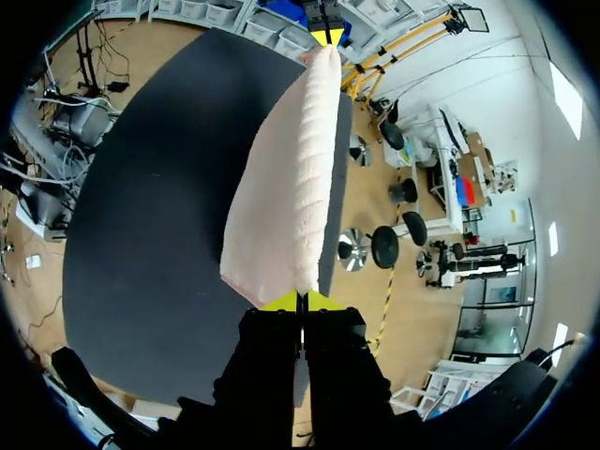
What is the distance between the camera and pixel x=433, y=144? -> 2.025m
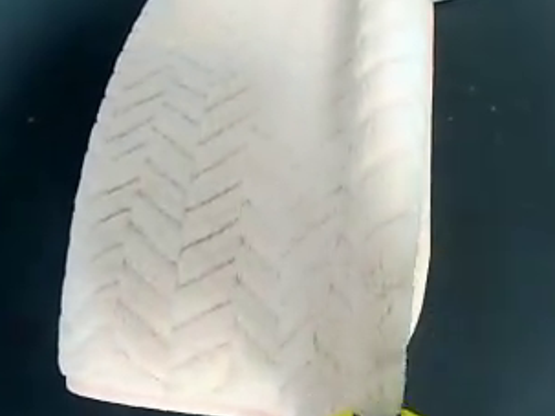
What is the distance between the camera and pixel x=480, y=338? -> 0.183m
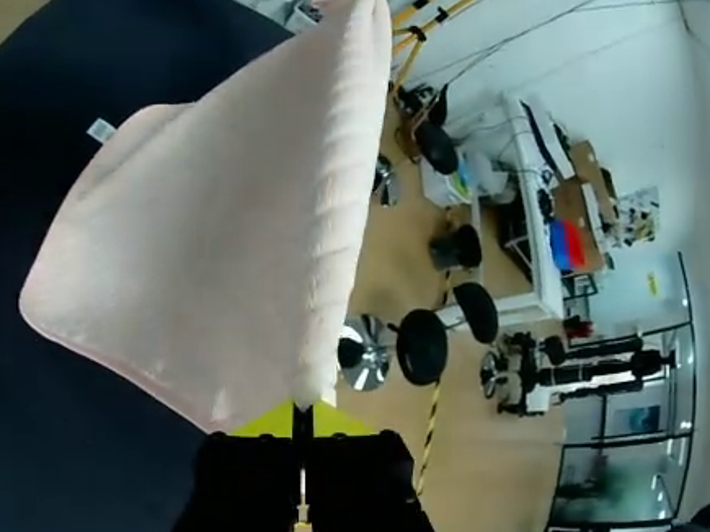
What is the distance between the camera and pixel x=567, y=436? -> 3.360m
